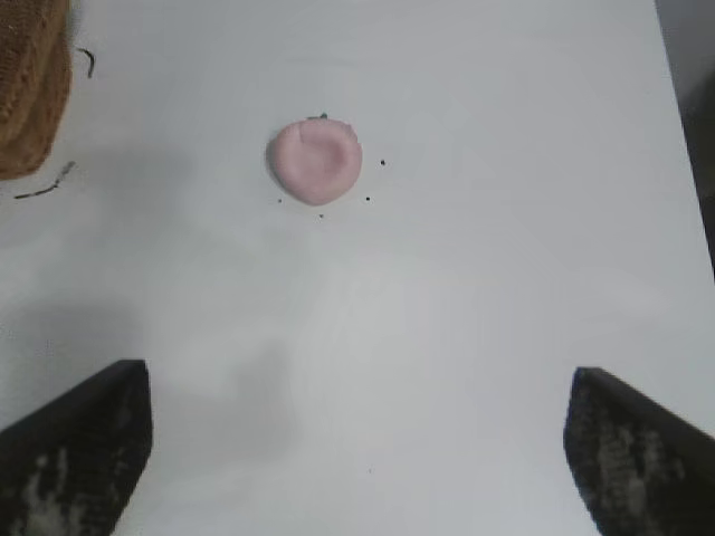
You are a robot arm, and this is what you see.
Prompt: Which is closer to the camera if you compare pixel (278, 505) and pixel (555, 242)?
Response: pixel (278, 505)

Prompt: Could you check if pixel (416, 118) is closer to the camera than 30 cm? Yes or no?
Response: no

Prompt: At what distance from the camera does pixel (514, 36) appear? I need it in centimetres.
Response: 48.9

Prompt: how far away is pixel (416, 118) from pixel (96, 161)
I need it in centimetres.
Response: 24.0

